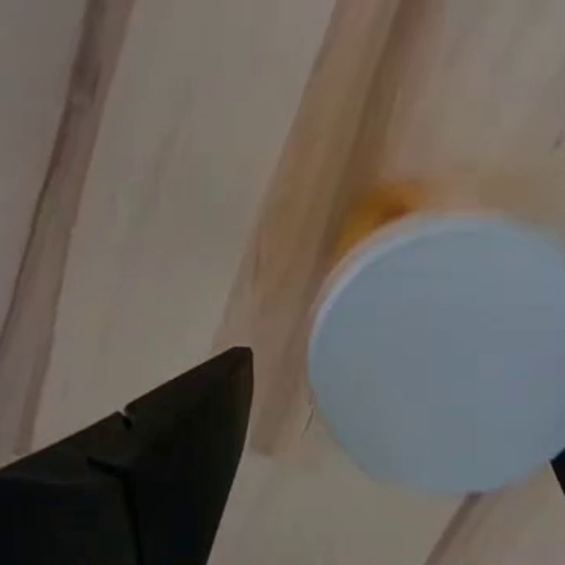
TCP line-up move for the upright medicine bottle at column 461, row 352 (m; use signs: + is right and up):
[0.006, 0.020]
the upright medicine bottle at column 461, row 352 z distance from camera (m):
0.078
